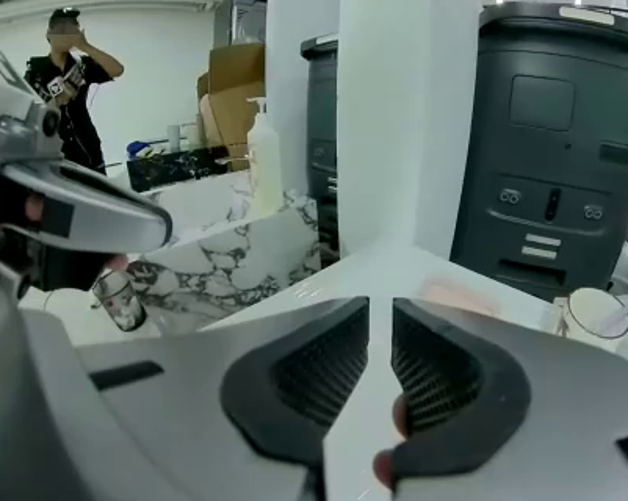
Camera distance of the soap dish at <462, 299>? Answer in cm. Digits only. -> 30.6
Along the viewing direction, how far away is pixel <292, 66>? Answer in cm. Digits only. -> 98.9
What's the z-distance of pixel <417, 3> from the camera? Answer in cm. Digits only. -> 19.8
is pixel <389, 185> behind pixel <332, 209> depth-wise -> Nope
